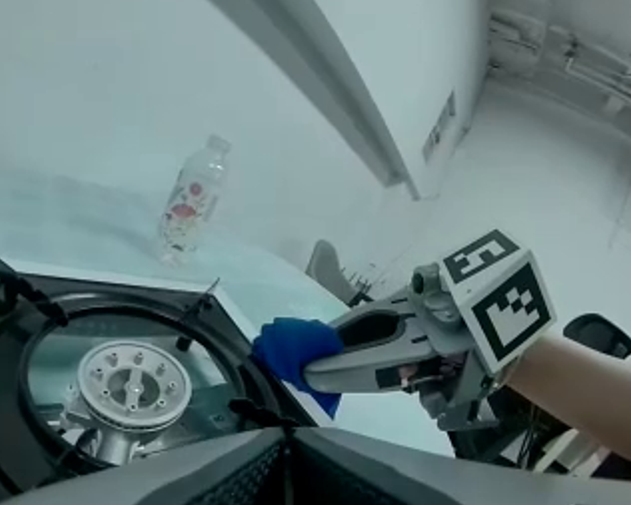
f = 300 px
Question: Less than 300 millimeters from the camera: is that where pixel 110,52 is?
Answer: No

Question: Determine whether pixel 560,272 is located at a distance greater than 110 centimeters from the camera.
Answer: Yes

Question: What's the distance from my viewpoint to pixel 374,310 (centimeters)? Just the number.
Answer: 27.1

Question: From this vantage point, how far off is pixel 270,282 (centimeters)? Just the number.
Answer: 66.6

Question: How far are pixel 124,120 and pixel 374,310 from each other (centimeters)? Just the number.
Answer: 76.6

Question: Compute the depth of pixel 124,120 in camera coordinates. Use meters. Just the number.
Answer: 0.656

